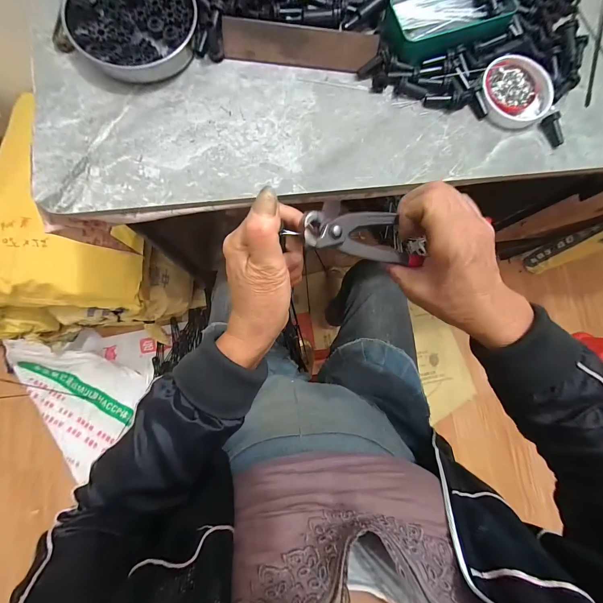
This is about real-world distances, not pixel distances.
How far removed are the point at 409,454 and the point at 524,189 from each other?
680 mm

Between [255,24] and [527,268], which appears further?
[527,268]

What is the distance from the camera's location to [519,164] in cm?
36.2

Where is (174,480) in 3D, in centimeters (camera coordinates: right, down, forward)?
(-10.0, 14.0, 22.6)

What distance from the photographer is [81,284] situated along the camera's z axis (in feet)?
2.40

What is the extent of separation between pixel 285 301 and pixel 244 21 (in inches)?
13.37

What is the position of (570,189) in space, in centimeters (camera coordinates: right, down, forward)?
(55.3, -23.0, 59.3)

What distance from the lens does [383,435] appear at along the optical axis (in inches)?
13.32

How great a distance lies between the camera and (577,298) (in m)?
1.28

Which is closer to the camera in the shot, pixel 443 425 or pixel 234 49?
pixel 234 49

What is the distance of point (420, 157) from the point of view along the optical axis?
13.80 inches

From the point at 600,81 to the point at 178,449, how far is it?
0.68 metres

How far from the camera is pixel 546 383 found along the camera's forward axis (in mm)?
234

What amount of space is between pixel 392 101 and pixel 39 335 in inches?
47.38

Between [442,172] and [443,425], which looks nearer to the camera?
[442,172]

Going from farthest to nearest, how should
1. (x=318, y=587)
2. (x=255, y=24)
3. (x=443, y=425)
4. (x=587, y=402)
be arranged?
(x=443, y=425) → (x=255, y=24) → (x=587, y=402) → (x=318, y=587)

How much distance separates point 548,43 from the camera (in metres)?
0.37

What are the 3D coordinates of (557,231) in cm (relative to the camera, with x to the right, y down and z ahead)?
(89.6, -24.4, 100.7)

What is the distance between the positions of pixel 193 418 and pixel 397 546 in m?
0.16

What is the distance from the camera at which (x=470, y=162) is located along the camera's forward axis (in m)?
0.36

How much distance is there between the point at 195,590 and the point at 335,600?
74mm

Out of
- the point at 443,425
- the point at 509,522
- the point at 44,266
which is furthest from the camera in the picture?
the point at 443,425

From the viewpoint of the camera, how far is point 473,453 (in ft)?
3.52
